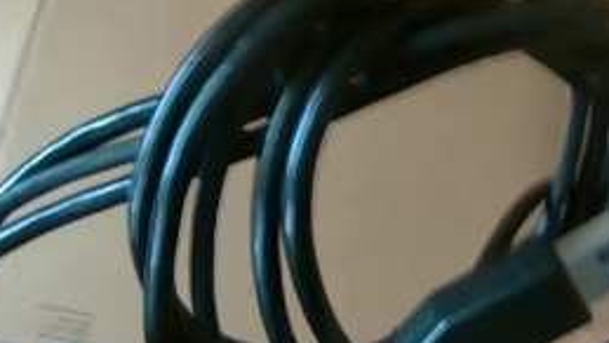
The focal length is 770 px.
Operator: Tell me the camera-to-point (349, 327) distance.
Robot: 91.4cm
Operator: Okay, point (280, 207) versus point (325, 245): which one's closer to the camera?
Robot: point (280, 207)
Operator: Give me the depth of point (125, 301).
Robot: 84.8cm
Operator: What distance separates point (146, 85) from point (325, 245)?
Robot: 28.6cm
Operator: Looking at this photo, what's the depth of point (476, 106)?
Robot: 99.4cm
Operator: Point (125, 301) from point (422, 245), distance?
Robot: 35.8cm
